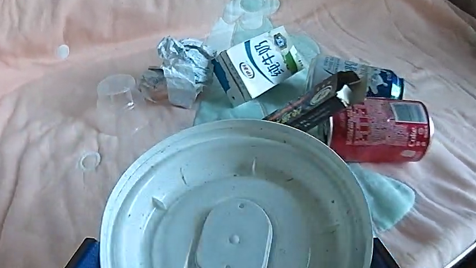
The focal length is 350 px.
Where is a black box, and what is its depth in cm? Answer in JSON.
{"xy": [314, 105], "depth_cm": 29.7}
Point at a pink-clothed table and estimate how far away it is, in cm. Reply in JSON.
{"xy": [16, 178], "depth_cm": 31.6}
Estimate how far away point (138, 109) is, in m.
0.405
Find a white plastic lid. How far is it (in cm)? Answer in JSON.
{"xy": [235, 234], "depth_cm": 11.7}
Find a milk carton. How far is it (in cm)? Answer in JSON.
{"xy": [258, 68], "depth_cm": 39.1}
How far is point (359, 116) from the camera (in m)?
0.304
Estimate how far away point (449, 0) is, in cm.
68.7
